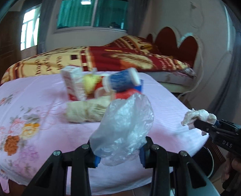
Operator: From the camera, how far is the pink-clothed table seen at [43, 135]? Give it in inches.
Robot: approximately 6.0in
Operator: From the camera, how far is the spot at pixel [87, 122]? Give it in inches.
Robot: approximately 8.4in
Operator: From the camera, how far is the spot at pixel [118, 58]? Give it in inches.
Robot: approximately 23.5in
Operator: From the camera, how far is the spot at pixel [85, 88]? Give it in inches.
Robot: approximately 10.6in
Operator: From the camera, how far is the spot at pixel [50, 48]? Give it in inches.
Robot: approximately 56.1in
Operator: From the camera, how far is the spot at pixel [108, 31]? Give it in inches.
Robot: approximately 65.2in
